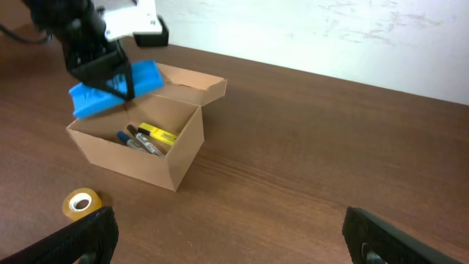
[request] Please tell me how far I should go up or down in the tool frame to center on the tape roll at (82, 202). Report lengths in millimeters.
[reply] 216 mm down
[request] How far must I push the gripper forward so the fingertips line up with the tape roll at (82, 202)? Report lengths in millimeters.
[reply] 252 mm
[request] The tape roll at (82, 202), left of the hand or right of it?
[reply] left
